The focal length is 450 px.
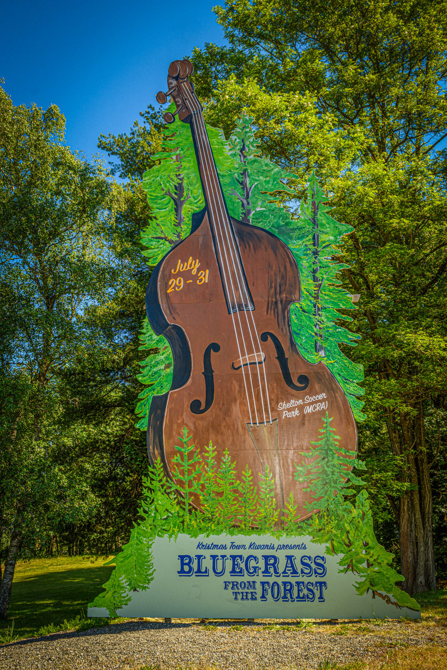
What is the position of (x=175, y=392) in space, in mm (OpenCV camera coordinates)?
(-740, 876, 6824)

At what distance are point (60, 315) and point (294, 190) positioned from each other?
6.33 m

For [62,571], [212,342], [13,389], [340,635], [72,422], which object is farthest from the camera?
[62,571]

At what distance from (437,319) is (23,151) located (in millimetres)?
11507

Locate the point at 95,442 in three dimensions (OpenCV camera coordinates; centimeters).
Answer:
(-331, 277, 1150)

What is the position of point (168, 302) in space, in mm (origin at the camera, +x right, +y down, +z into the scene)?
(-893, -534, 7293)

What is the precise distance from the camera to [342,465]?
21.3 ft

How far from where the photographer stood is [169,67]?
823cm

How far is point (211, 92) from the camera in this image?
12680 mm

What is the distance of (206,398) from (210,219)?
3.03 m

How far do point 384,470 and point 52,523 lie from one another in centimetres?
700

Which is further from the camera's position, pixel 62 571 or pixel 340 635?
pixel 62 571

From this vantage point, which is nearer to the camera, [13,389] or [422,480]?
[13,389]

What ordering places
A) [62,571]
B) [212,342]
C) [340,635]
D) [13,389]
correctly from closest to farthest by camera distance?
[340,635], [212,342], [13,389], [62,571]

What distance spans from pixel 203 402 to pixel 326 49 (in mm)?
11597

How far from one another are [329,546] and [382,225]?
7429mm

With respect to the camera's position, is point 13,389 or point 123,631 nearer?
point 123,631

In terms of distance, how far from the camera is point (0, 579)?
11523 mm

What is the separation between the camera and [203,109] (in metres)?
12.2

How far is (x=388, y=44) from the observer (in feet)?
40.9

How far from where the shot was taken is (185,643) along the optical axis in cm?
507

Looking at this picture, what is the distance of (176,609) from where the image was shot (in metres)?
5.88

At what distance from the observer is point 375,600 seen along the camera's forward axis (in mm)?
5648
